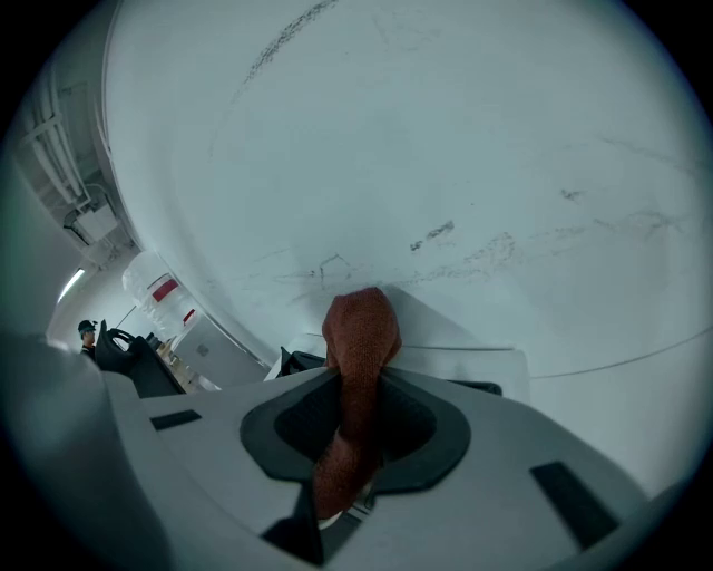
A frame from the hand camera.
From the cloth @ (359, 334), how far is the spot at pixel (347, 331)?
approximately 8 millimetres
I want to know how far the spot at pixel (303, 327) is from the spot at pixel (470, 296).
approximately 203 millimetres
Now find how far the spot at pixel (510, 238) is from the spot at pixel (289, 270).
approximately 160 millimetres
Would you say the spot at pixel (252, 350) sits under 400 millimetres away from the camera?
no
